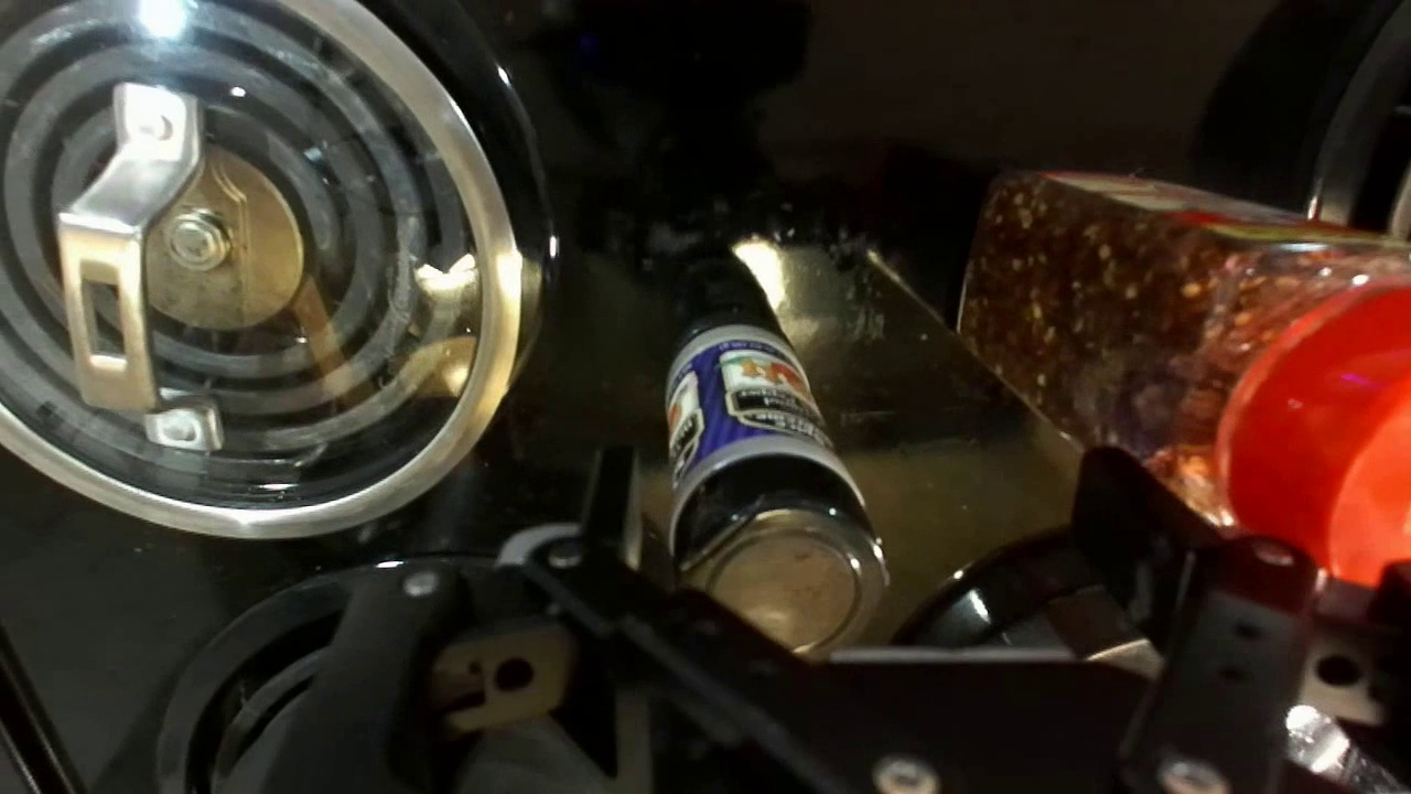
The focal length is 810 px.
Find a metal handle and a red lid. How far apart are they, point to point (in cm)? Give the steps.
Metal handle: pixel (105, 222), depth: about 18.5 cm
Red lid: pixel (1315, 426), depth: about 12.1 cm
Offset across the image: about 23.3 cm
Depth offset = 18.5 - 12.1 = 6.4 cm
Straight-line distance = sqrt(offset across the image^2 + depth offset^2) = sqrt(23.3^2 + 6.4^2) = 24.2 cm
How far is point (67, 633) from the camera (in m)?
0.290
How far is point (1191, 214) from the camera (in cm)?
16.7
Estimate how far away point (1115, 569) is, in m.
0.147
